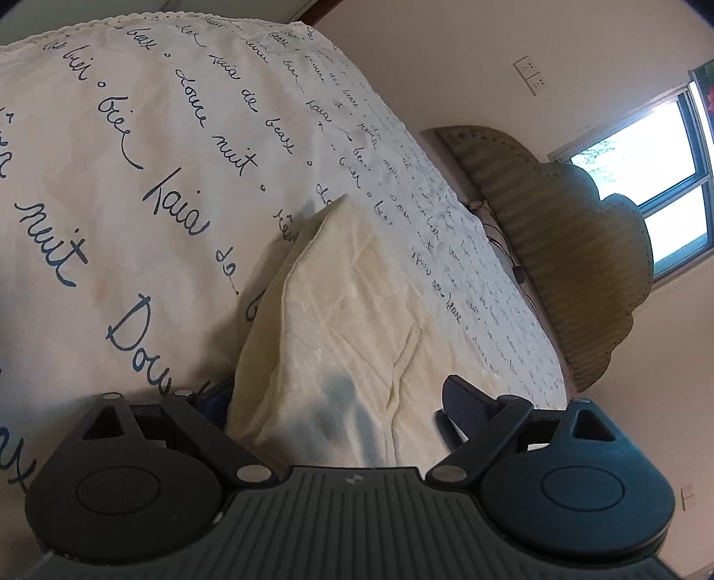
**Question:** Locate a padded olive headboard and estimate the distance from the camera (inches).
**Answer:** (557, 249), 60 inches

